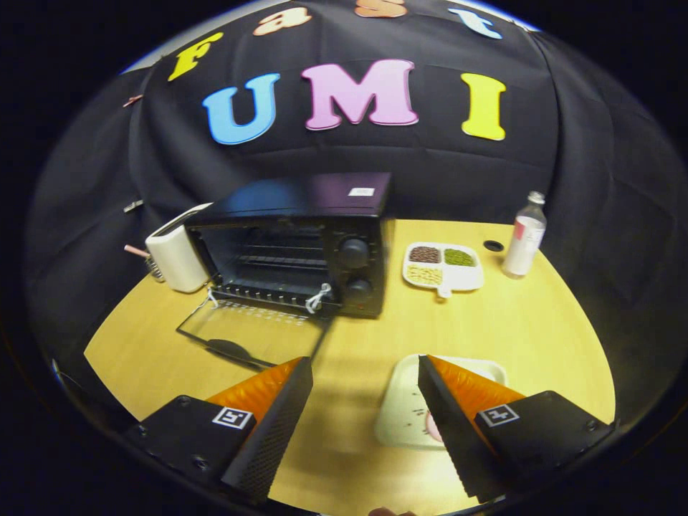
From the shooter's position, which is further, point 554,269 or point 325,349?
point 554,269

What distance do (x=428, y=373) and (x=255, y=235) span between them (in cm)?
48.4

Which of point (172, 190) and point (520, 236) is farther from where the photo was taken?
point (172, 190)

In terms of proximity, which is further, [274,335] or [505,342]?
[274,335]

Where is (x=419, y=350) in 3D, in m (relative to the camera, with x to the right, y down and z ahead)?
(0.104, 0.148, 0.294)

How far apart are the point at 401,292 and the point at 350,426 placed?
274mm

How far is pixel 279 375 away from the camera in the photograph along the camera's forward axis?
0.374 feet

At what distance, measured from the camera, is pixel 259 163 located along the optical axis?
2.442 ft

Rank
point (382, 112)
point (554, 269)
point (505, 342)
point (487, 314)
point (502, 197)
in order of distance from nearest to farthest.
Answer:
point (505, 342), point (487, 314), point (554, 269), point (382, 112), point (502, 197)

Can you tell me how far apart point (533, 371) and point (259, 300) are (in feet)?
1.468

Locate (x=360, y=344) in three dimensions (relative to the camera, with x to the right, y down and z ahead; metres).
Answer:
(0.023, 0.144, 0.320)

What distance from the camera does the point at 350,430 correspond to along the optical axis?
202 millimetres

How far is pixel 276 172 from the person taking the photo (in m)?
0.762

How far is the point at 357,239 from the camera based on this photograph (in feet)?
0.896

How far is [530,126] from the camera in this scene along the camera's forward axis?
0.507 metres

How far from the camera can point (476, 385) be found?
0.281 feet

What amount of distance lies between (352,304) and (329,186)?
0.217 metres

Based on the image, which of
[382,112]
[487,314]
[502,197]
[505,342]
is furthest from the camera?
[502,197]

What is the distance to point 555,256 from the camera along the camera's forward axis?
681mm

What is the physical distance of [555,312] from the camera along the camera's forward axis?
0.277 meters

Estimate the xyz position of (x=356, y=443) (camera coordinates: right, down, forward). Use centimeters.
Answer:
(0.8, 24.0, 18.5)

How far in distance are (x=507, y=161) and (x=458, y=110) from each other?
27.4 centimetres

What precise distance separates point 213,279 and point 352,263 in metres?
0.290
